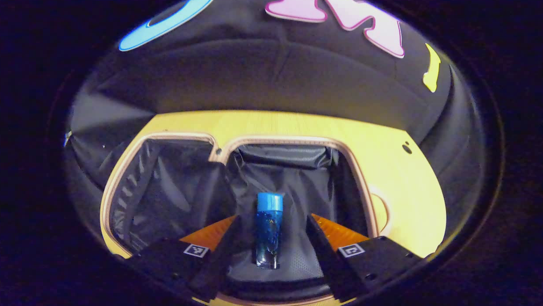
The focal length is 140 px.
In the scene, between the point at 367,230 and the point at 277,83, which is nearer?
the point at 367,230

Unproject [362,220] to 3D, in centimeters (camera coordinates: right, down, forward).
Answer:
(13.2, 11.1, 15.1)

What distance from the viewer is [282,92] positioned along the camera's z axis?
1.130 ft

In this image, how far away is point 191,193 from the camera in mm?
182

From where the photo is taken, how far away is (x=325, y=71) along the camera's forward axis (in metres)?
0.268

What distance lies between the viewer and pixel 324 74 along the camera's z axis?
27.8cm

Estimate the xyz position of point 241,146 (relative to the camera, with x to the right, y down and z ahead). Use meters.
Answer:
(-0.056, -0.013, 0.255)

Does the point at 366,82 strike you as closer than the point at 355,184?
No

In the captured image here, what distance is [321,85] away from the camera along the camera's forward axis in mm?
310

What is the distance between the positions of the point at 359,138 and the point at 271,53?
0.368 m

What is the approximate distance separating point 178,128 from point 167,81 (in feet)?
0.579

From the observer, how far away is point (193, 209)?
0.155 m

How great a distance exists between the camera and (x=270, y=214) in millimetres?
190

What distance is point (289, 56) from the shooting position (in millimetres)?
235

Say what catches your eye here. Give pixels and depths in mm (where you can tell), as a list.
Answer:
- desk (406,187)
- open suitcase (169,200): 175 mm
- blue bottle (268,231): 175 mm

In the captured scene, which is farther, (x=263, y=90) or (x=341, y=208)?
(x=263, y=90)

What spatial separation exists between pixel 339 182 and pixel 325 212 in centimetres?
6.7

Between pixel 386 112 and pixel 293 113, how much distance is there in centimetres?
35.1
